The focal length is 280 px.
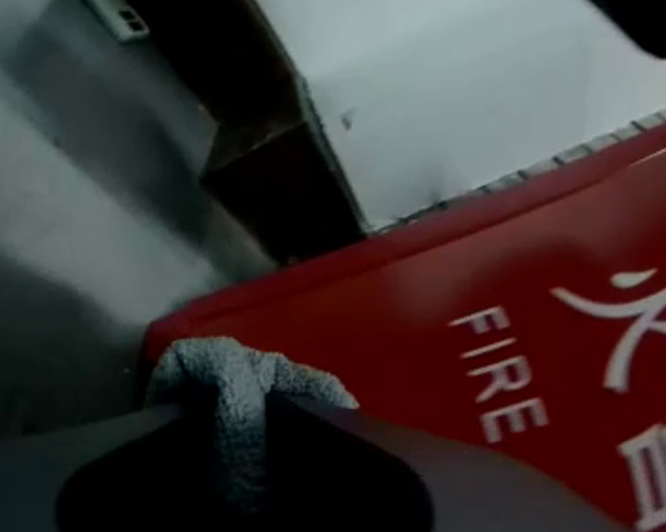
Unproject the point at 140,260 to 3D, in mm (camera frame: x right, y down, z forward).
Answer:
(-146, -4, 187)

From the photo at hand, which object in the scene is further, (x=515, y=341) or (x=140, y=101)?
(x=140, y=101)

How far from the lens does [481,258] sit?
0.12 m

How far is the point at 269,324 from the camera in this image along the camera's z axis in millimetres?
138

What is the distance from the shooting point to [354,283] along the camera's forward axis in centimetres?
13.5

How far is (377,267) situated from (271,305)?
56 millimetres

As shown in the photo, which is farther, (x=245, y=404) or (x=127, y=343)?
(x=127, y=343)

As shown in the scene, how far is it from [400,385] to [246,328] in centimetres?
7.9

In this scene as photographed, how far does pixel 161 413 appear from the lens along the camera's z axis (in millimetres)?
70

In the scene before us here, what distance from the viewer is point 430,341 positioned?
0.355 ft

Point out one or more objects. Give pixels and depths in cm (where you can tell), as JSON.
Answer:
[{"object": "grey cloth", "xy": [229, 396], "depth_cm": 8.4}, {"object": "red box", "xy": [562, 347]}]

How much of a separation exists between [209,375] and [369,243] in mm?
95

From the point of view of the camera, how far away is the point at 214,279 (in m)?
0.27

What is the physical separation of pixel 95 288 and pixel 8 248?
6.0 centimetres

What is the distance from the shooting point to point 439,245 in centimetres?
13.0

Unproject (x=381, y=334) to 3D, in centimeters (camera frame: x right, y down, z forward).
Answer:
(2.0, 2.7, 11.7)

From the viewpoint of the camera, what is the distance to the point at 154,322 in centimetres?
17.3
